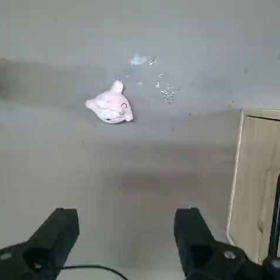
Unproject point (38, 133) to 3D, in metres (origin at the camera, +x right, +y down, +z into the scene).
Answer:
(-0.258, -0.016, 0.578)

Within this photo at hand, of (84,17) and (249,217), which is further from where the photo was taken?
(84,17)

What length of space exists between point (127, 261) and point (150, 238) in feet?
0.317

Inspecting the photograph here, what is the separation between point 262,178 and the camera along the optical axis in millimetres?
435

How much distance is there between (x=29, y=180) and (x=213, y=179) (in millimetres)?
483

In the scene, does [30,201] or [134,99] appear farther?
[30,201]

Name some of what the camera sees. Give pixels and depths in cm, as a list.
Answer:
- doll (110, 106): 48.4 cm

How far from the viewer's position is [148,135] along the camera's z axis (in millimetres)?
567

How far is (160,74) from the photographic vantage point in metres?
0.543

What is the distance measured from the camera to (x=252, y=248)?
0.454 meters

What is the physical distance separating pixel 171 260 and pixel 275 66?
0.567 metres

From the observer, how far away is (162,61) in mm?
538

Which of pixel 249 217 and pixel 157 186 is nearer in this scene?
pixel 249 217

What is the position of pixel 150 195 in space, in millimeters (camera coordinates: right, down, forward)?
(28, 145, 591)

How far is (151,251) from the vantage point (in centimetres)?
61.6

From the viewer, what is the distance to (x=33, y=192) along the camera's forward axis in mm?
603

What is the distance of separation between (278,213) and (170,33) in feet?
1.412

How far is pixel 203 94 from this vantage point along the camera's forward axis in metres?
0.545
